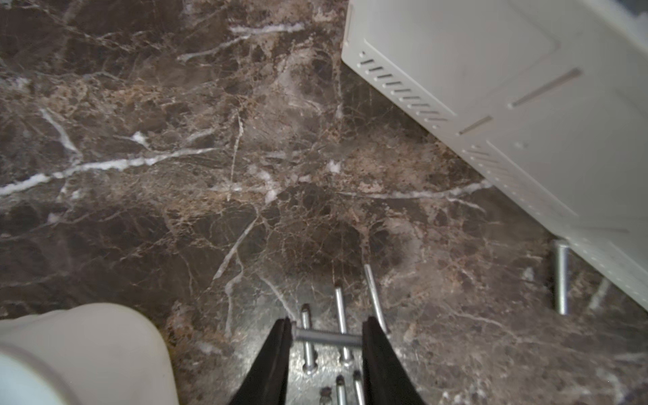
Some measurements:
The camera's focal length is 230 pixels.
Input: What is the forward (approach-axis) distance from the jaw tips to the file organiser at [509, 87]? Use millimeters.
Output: 35 mm
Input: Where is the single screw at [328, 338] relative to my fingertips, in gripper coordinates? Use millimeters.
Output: right 3 mm, down 45 mm, forward 29 mm
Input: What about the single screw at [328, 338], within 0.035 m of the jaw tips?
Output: no
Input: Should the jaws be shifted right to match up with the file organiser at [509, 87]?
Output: yes
